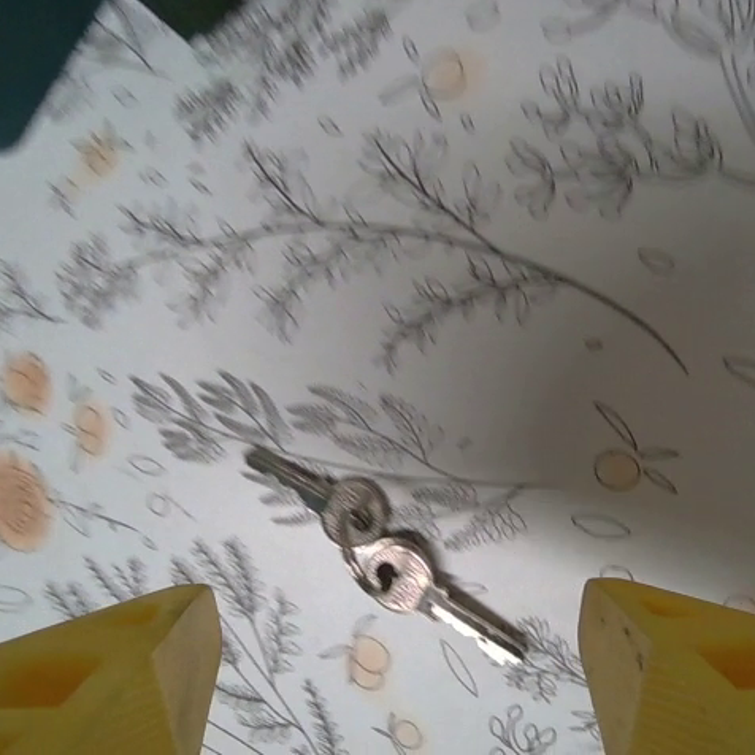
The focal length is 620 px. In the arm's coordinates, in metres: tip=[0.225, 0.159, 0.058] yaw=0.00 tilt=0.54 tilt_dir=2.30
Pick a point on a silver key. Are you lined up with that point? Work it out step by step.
Silver key: at (395, 565)
Going straight down, the gripper lands at: (475, 526)
Gap right in the picture ≈ -0.019 m
Gap up in the picture ≈ -0.011 m
Picture right, in the arm's axes = (cos(yaw), sin(yaw)) = (cos(0.00), sin(0.00)) = (1.000, 0.000)
Picture up, in the arm's axes = (-sin(yaw), cos(yaw)) = (0.000, 1.000)
Move = gap right · picture right + gap up · picture up = -0.019 · (1.000, 0.000) + (-0.011) · (0.000, 1.000) = (-0.019, -0.011) m
Target = tip + move = (0.225, 0.159) + (-0.019, -0.011) = (0.206, 0.148) m
Distance to move = √((-0.019)² + (-0.011)²) = 0.022 m
Lined up (within 0.02 m)? 0.022 ≥ 0.02, so no
